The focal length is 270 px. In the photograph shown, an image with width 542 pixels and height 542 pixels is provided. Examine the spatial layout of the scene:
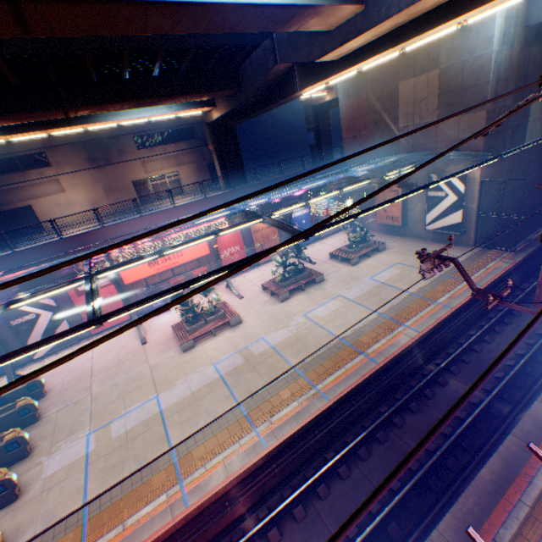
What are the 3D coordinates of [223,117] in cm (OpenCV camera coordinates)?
(-434, -1420, 2503)

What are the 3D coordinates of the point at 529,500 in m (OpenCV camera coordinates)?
(6.85, 6.09, 7.18)

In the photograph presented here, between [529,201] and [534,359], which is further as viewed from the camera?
[529,201]

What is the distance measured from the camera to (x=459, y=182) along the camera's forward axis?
732 inches

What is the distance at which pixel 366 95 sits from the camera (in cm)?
2283

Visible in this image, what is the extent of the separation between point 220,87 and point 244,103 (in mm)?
2124

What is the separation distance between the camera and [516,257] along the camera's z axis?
1792cm

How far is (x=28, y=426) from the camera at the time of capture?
13.1 meters

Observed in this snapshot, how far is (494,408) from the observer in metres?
10.5

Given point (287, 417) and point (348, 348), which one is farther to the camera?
point (348, 348)

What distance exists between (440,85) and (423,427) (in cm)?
2073

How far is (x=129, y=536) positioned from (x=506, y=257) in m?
24.2

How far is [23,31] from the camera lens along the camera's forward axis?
291 inches

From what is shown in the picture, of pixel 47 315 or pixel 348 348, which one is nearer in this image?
pixel 348 348

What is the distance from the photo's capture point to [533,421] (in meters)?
8.88

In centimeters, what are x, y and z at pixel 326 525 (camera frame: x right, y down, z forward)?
(175, 802, 854)

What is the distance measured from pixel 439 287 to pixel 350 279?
552 cm

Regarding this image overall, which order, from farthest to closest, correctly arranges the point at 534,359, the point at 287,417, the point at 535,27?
the point at 535,27
the point at 534,359
the point at 287,417

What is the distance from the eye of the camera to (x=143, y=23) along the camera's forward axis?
8289 mm

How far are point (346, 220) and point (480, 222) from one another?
14.9 m

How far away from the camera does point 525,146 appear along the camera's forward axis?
1706cm

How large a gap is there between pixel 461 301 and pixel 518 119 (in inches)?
579

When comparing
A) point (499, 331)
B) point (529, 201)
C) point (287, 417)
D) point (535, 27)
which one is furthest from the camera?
point (529, 201)
